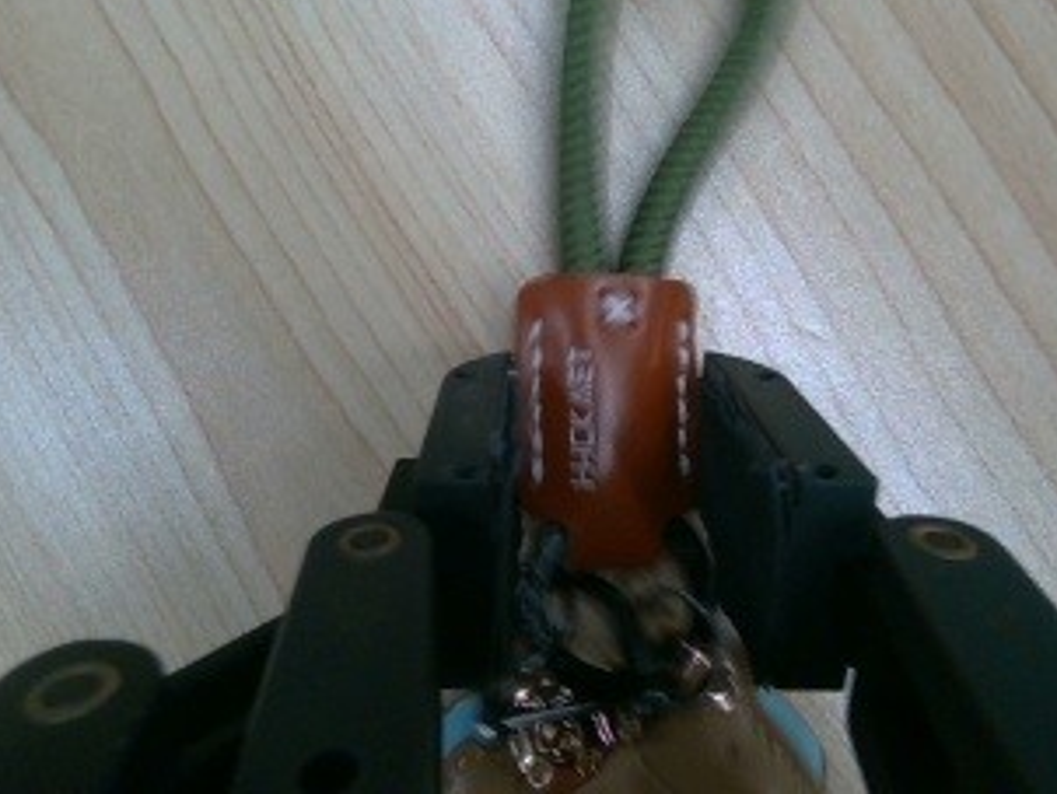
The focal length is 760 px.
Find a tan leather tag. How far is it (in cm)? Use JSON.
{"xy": [603, 327], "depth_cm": 8.5}
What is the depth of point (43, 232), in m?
0.12
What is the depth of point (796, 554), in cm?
7.2
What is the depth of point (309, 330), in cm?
11.3
